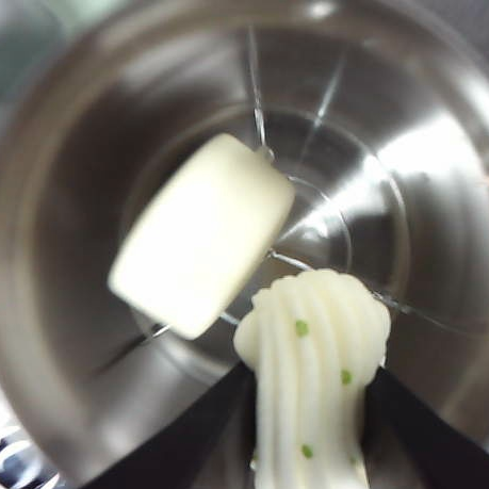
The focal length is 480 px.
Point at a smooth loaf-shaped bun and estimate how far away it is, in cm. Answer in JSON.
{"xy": [202, 238], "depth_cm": 13.7}
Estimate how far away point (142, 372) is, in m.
0.169
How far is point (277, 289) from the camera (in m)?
0.113
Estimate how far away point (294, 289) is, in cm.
11.1
